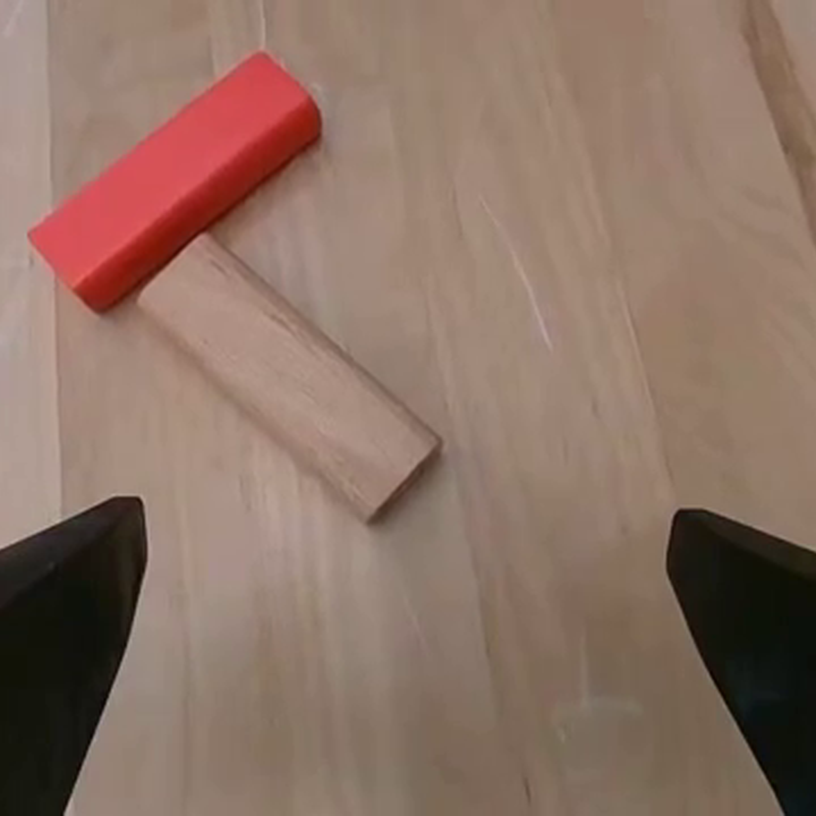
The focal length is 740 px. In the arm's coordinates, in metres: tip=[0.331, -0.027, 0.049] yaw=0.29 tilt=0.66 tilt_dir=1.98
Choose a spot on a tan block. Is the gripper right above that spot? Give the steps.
Tan block: pixel (289, 377)
Spot straight below the gripper: (429, 579)
Error right in the image ≈ -0.031 m
Error up in the image ≈ 0.045 m
Image right, in the arm's axes = (cos(yaw), sin(yaw)) = (cos(0.29), sin(0.29)) = (0.958, 0.286)
Image up, in the arm's axes = (-sin(yaw), cos(yaw)) = (-0.286, 0.958)
Move = error right * image right + error up * image up = -0.031 * (0.958, 0.286) + 0.045 * (-0.286, 0.958) = (-0.043, 0.034) m
Goal = tip + move = (0.331, -0.027) + (-0.043, 0.034) = (0.288, 0.007) m
Distance to move = sqrt((-0.043)^2 + 0.034^2) = 0.055 m
Lined up (within 0.02 m)? 0.055 >= 0.02, so no
